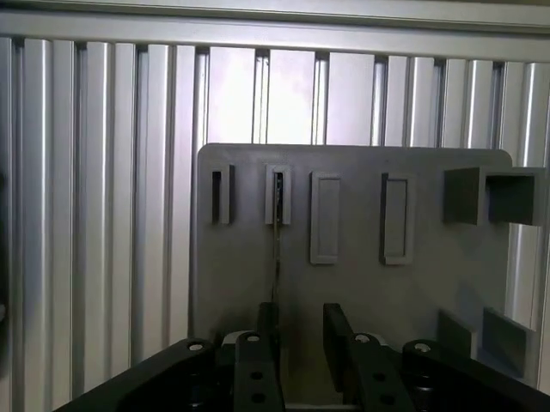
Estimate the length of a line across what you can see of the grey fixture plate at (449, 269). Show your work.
Physical span ≈ 20.9 cm
Edge pixels: (193, 271), (505, 278)
Apparent span = sqrt((505 - 193)^2 + (278 - 271)^2) = 312 px
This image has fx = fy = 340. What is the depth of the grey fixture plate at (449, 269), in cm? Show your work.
Depth = focal length * physical span / apparent span = 340 * 20.9 / 312 = 22.8 cm
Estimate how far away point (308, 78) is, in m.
0.224
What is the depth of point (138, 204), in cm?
22.8
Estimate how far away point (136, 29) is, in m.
0.220
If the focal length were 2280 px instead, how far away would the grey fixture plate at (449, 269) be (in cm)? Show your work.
Depth = focal length * physical span / apparent span = 2280 * 20.9 / 312 = 152.7 cm
